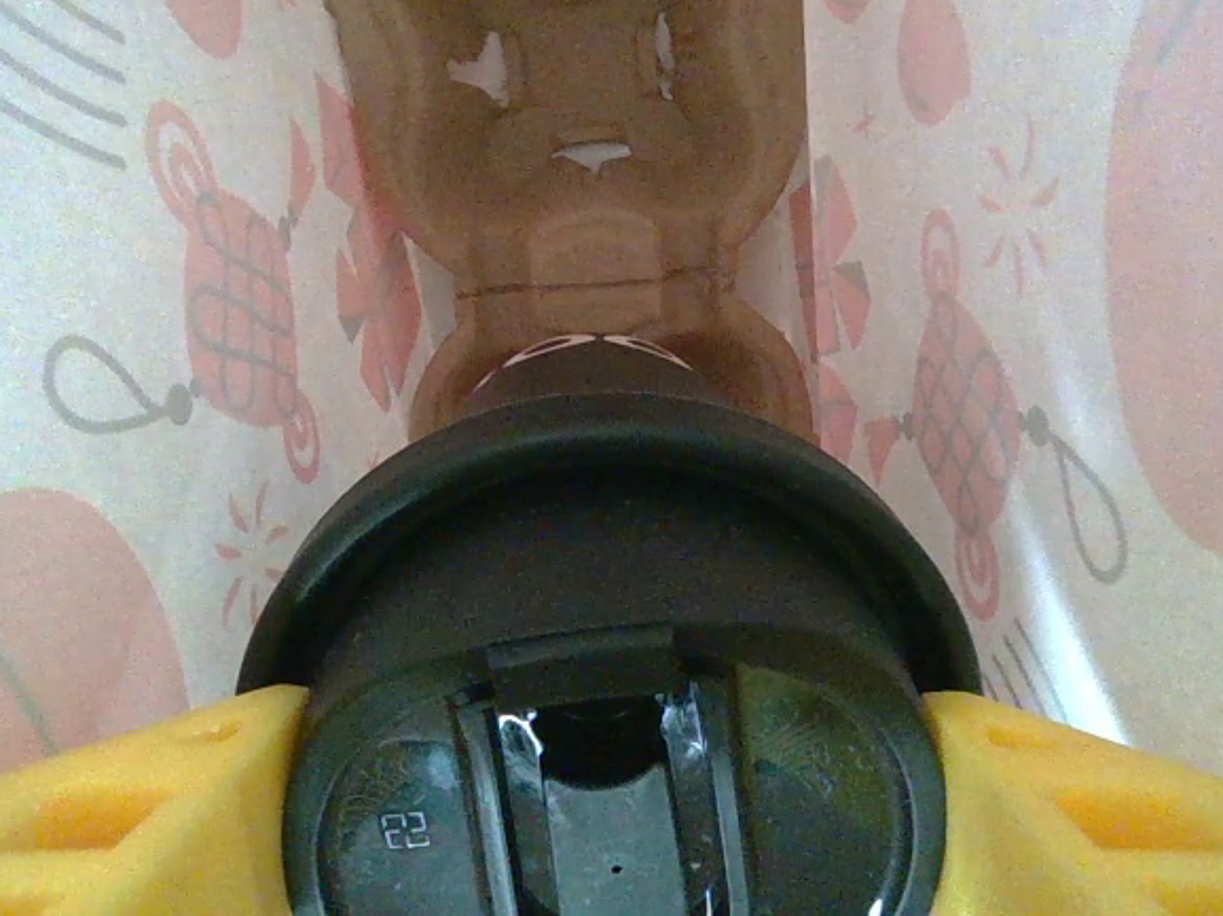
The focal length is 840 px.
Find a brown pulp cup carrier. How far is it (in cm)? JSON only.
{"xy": [553, 248], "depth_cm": 20.4}
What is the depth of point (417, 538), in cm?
8.9
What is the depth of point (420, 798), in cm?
7.8
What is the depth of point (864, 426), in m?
0.18
